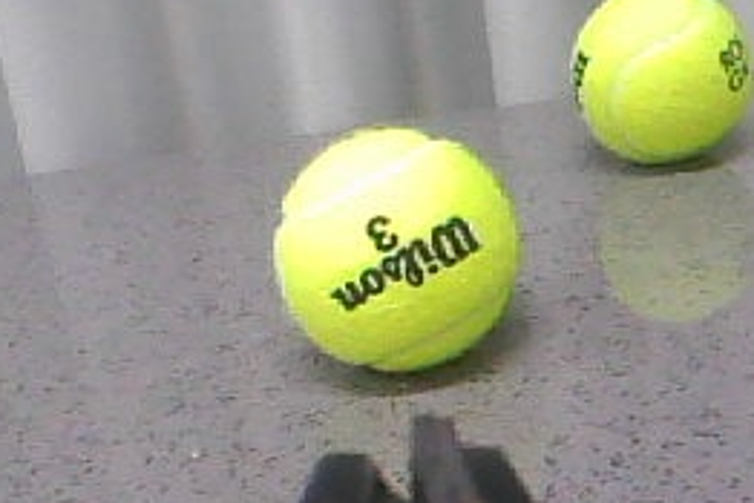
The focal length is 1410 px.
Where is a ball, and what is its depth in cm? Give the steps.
Position in the image: (395, 245)
Edge pixels: (283, 221), (512, 278)
Apparent size = √((512 − 283)² + (278 − 221)²) = 236 px
Real size ≈ 6.4 cm
Distance = focal length × real size ÷ apparent size = 1410 × 6.4 ÷ 236 = 38.2 cm
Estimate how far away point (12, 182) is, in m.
0.678
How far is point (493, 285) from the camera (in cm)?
38.0
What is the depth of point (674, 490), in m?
0.318
